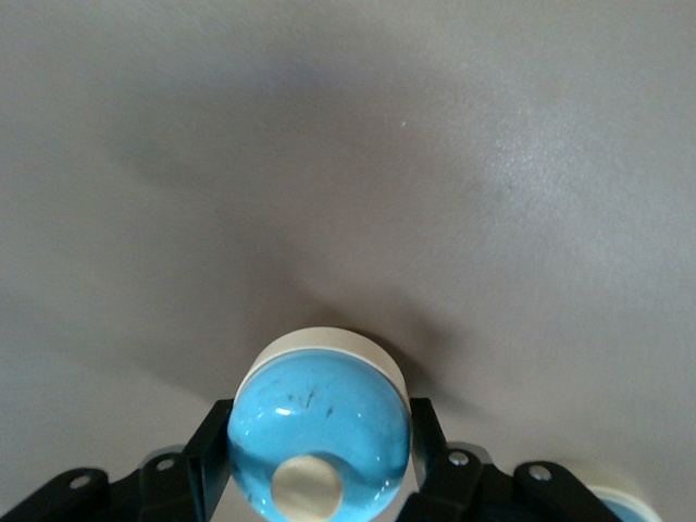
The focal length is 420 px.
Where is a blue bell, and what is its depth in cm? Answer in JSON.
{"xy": [320, 435], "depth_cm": 11.4}
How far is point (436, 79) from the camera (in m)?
0.131
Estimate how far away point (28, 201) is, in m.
0.157
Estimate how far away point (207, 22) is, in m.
0.133
